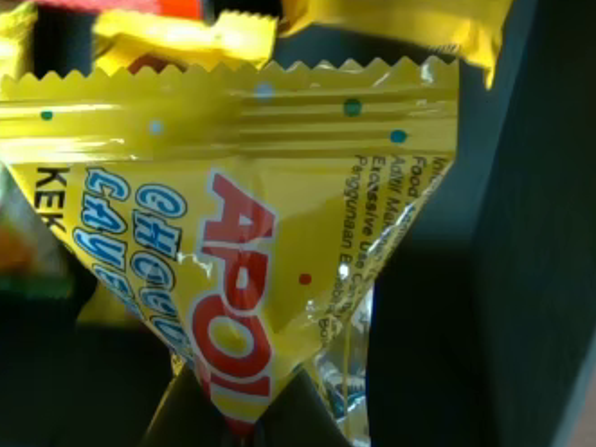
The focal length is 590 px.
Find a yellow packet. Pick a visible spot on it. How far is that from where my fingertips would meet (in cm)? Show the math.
Where the fingertips would meet: at (232, 365), depth ≈ 9.5 cm
Yellow packet: at (229, 186), depth ≈ 7.4 cm
Ahead = object depth - fingertip depth = 7.4 - 9.5 = -2.1 cm
Right of the fingertips ≈ 0.0 cm
Down from the fingertips ≈ -3.0 cm
Total distance = sqrt(ahead^2 + right^2 + down^2) = sqrt((-2.1)^2 + 0.0^2 + (-3.0)^2) = 3.7 cm
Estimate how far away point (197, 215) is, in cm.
7.4
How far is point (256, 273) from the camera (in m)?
0.074
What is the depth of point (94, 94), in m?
0.075
